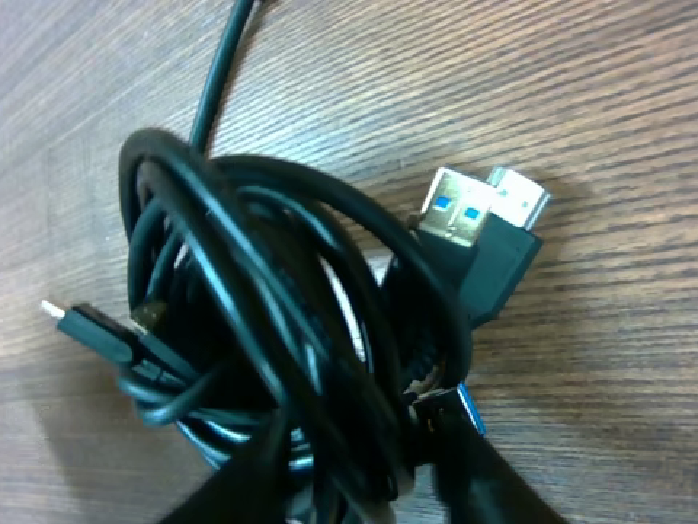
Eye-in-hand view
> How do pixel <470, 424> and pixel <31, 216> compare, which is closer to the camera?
pixel <470, 424>
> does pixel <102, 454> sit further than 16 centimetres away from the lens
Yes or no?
yes
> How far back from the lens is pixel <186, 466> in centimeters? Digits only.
17.1
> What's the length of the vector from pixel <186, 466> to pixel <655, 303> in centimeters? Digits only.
15.7
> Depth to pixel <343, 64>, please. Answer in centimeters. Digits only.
13.8
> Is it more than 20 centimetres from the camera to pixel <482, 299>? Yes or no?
no
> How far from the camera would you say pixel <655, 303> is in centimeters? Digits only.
9.3
